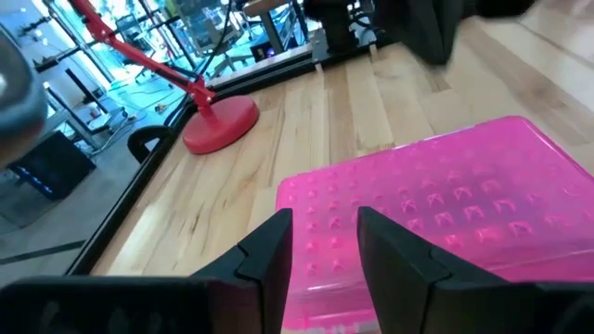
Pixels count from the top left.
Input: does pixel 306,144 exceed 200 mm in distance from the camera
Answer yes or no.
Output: yes
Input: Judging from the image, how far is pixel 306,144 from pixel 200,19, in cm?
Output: 358.7 cm
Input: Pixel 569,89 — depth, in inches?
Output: 12.2 in
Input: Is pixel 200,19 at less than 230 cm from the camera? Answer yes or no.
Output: no
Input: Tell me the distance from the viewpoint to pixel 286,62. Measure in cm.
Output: 66.1 cm
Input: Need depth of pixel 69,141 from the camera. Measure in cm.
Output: 300.3 cm
